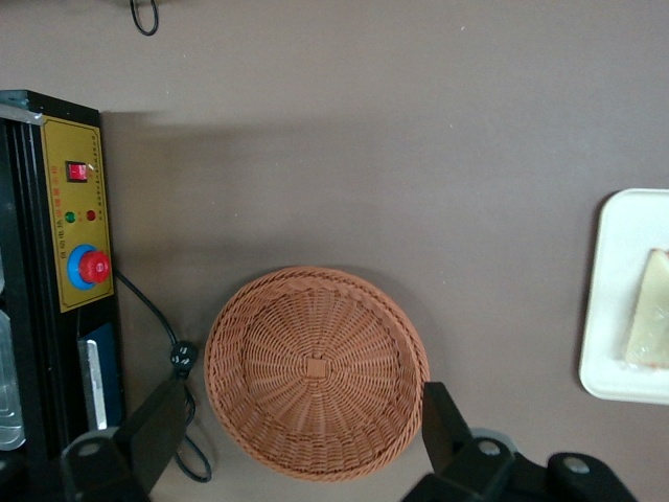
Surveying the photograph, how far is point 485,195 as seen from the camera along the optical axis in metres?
0.505

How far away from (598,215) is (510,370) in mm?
224

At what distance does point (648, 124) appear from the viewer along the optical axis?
18.47 inches

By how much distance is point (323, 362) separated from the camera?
0.552 m

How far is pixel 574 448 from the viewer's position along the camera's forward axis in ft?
1.766

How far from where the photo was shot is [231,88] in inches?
20.74

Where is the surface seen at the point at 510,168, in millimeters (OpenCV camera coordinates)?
(213, -108, 496)

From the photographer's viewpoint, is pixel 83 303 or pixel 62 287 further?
pixel 83 303

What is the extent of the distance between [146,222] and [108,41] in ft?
0.801

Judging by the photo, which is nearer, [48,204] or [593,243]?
[48,204]

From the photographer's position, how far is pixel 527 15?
1.539 feet

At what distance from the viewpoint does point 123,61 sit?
54.0 centimetres

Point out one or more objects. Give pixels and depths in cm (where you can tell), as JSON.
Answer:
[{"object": "black cable", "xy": [162, 318]}, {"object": "basket", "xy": [315, 315], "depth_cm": 54.3}, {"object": "sandwich", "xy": [648, 319], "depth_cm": 49.9}]

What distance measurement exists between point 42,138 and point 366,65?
0.384 metres

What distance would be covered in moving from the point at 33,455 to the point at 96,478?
54.8cm

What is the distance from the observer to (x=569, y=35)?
18.36 inches

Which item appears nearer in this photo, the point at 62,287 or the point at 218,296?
the point at 62,287

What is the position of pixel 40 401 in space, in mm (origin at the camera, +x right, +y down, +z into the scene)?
(-352, 171, 478)
